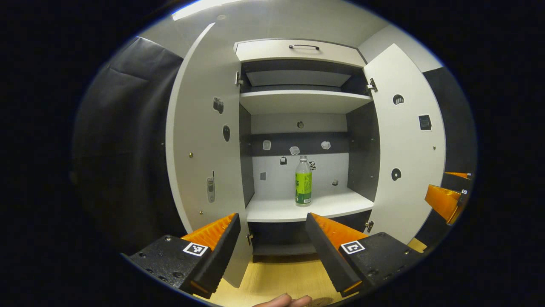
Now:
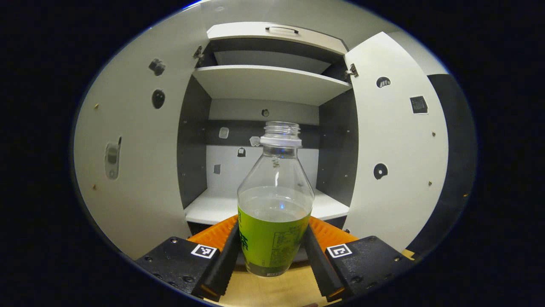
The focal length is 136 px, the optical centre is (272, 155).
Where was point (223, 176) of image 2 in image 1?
[269, 181]
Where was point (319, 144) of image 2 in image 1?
[348, 148]
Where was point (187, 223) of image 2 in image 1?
[247, 223]
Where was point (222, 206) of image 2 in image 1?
[271, 207]
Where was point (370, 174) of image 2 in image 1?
[389, 176]
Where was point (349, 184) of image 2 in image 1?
[374, 183]
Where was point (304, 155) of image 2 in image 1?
[336, 159]
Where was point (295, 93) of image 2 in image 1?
[325, 106]
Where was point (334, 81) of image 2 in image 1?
[357, 97]
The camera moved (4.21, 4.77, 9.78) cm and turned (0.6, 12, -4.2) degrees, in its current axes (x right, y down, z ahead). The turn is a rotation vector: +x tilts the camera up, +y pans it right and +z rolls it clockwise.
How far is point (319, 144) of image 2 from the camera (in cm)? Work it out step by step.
In image 1: (348, 148)
Lens distortion: too large to triangulate
Estimated depth: about 59.1 cm
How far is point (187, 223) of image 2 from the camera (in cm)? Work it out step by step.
In image 1: (247, 223)
Lens distortion: too large to triangulate
Estimated depth: about 25.6 cm
